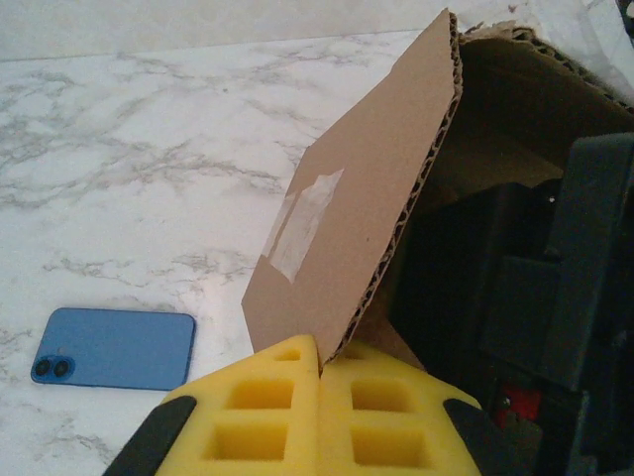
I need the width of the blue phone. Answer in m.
0.070 m
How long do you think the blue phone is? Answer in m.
0.147 m
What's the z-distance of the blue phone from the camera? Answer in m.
0.367 m
